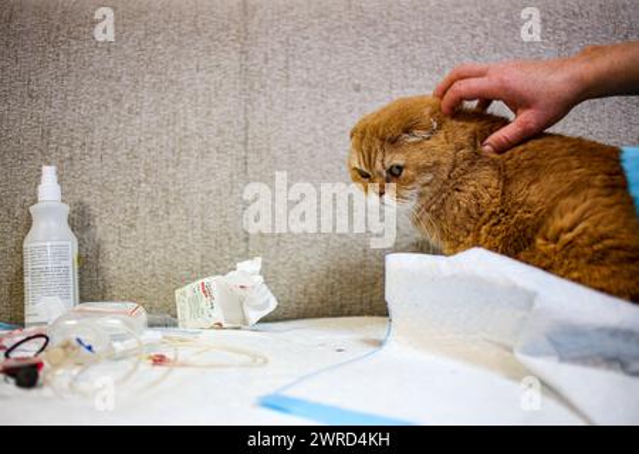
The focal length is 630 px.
(1) What is the maximum extent of the white spray bottle?
Solution: 177mm.
(2) How far should the jaws open to grab the white spray bottle?
Solution: 60mm.
(3) how far between the white spray bottle seen at 50,256 and the crumpled paper packaging seen at 226,300
Solution: 204mm.
